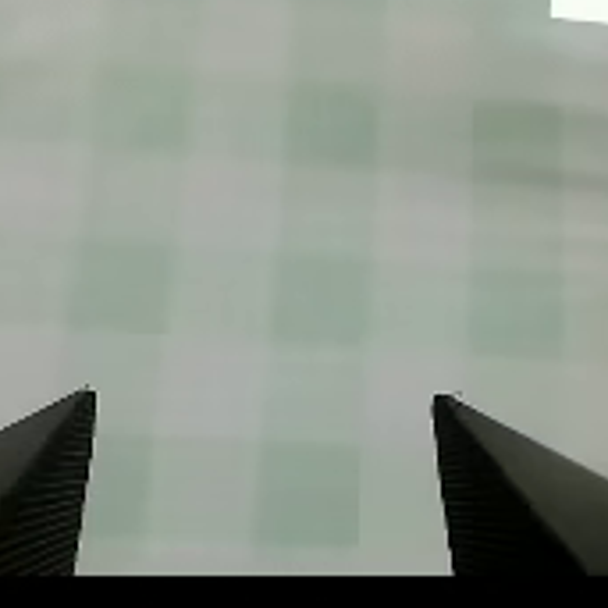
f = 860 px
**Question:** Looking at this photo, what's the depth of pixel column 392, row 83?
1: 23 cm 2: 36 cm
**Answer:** 2

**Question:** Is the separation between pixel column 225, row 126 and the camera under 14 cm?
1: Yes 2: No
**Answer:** 2

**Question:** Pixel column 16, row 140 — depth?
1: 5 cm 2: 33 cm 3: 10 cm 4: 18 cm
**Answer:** 2

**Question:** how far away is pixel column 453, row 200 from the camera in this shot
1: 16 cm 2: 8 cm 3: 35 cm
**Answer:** 3

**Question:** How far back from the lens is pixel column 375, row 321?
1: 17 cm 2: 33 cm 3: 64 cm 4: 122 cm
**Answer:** 2

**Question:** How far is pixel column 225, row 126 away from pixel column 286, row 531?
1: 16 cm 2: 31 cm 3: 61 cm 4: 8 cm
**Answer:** 1

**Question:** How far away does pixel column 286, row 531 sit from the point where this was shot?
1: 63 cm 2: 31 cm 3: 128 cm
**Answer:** 2

